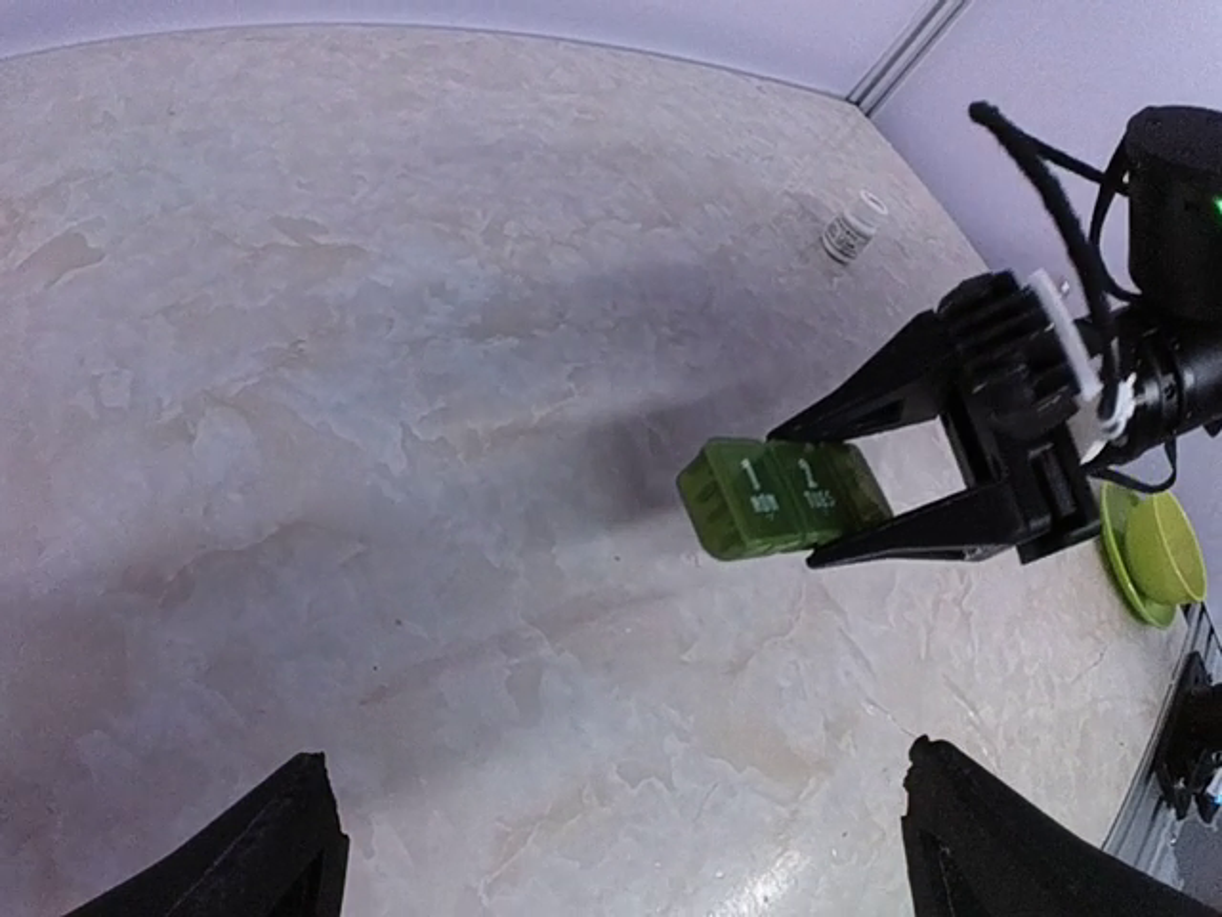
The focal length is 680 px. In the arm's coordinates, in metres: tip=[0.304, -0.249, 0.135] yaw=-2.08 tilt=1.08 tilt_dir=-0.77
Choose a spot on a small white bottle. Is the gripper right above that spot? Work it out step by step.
Small white bottle: at (860, 220)
Where the gripper would land: (449, 815)
Gap right in the picture ≈ 0.236 m
Gap up in the picture ≈ 0.370 m
Picture right, in the arm's axes = (cos(yaw), sin(yaw)) = (cos(-2.08), sin(-2.08)) = (-0.487, -0.873)
Picture up, in the arm's axes = (-sin(yaw), cos(yaw)) = (0.873, -0.487)
Move = gap right · picture right + gap up · picture up = 0.236 · (-0.487, -0.873) + 0.370 · (0.873, -0.487) = (0.208, -0.386) m
Goal = tip + move = (0.304, -0.249) + (0.208, -0.386) = (0.512, -0.635) m
Distance to move = √(0.208² + (-0.386)²) = 0.438 m
Lined up (within 0.02 m)? 0.438 ≥ 0.02, so no
